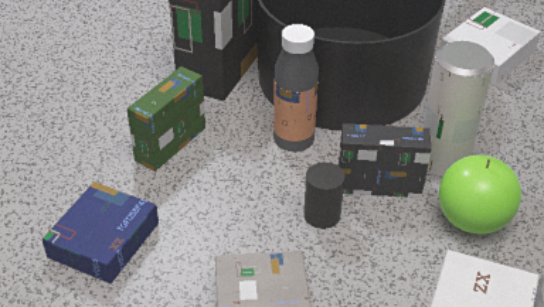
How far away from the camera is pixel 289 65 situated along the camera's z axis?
2.557ft

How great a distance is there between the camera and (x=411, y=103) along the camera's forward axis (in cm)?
88.4

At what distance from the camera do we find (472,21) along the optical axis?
3.194 feet

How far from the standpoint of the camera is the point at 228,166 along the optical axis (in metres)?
0.83

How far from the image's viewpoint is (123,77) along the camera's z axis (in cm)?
93.8

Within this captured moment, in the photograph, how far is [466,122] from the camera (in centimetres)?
76.8

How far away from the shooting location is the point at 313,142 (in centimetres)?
85.8

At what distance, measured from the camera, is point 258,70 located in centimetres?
92.8

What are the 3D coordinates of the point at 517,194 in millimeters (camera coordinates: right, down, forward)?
(221, 37, 731)

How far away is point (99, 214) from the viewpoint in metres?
0.74
